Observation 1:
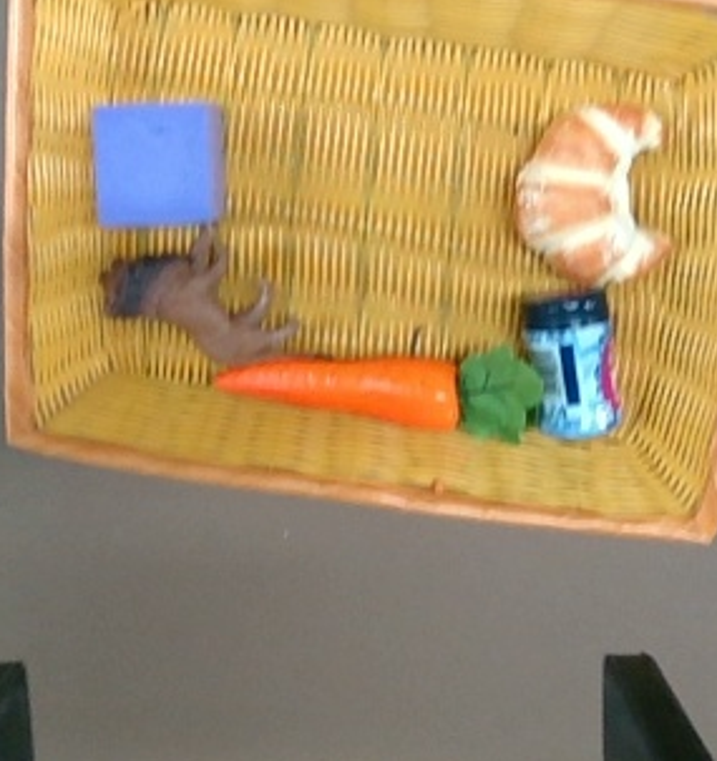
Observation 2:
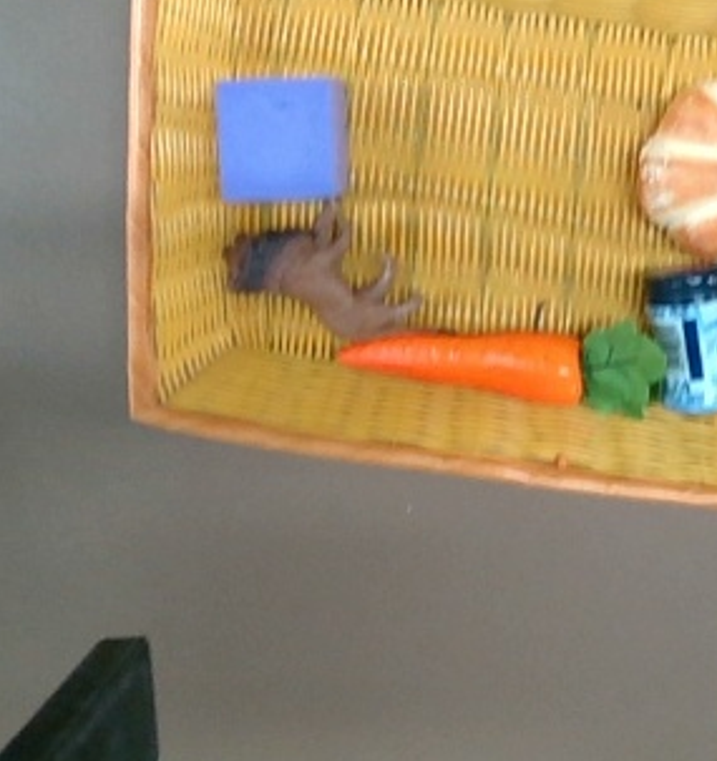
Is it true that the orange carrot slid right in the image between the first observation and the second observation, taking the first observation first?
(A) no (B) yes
(B) yes
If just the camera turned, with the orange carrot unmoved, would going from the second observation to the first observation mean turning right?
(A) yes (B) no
(A) yes
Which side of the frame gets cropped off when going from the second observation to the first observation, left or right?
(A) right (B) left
(B) left
